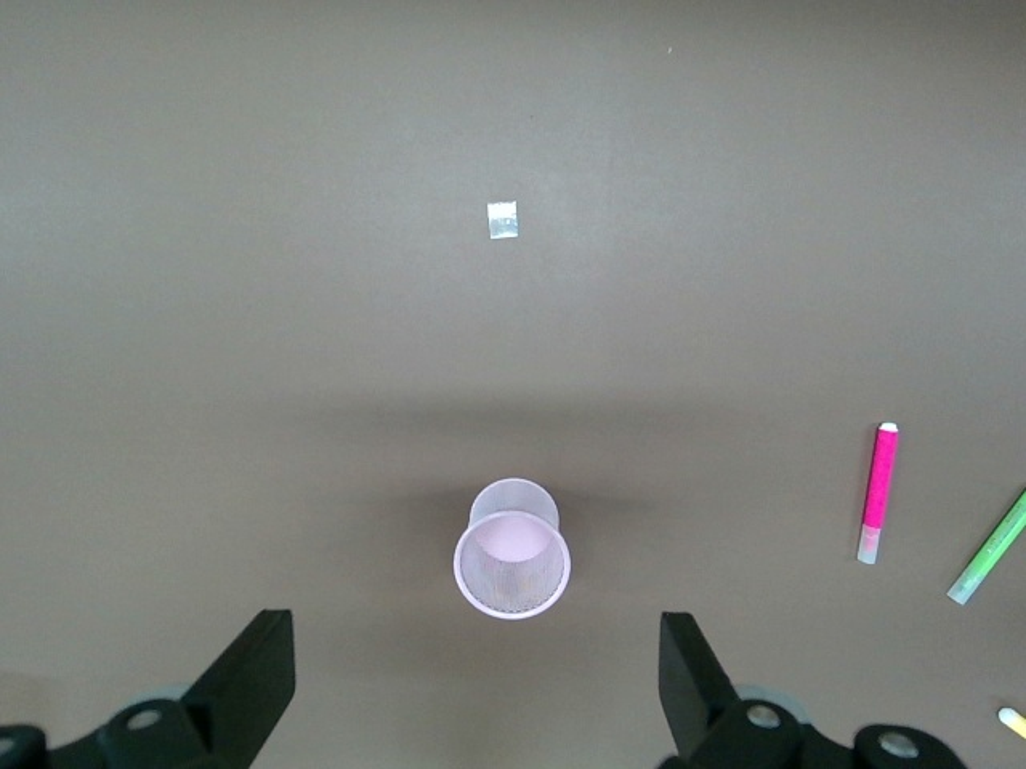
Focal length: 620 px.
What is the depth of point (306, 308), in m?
0.54
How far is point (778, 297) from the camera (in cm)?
53.2
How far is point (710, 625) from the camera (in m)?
0.59
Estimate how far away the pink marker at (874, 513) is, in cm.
58.9
